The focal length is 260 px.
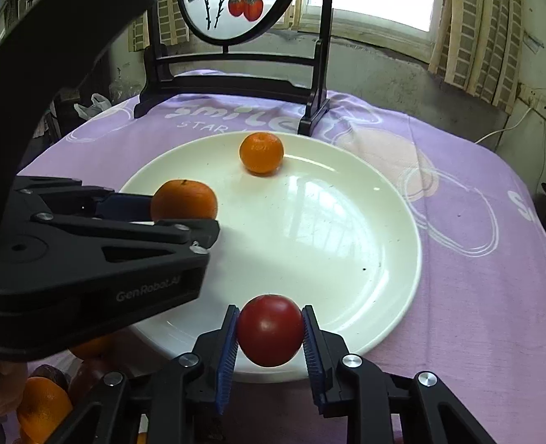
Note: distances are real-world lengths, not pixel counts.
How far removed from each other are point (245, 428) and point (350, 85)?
3.508 feet

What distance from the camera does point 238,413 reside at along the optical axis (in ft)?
0.384

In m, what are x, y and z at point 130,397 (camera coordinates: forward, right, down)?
(0.054, -0.044, 0.051)

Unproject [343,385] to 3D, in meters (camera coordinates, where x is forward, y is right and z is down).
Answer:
(0.064, 0.022, 0.049)

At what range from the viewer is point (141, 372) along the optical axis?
0.127 m

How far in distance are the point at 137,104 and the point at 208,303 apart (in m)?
0.472

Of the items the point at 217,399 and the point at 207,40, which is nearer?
the point at 217,399

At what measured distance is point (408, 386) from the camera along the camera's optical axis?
61 mm

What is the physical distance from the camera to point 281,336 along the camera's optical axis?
9.3cm

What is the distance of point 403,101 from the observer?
2.723 ft

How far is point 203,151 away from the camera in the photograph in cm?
26.8

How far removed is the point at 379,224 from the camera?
0.217 m

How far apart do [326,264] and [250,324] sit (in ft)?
0.357

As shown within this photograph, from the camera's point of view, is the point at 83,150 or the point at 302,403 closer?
the point at 302,403

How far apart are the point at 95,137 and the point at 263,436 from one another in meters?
0.491

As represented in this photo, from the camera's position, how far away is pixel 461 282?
180 millimetres

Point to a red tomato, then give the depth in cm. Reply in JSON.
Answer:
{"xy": [270, 330], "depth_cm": 9.4}

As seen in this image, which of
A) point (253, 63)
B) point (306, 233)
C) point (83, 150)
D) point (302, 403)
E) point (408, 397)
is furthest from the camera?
point (253, 63)
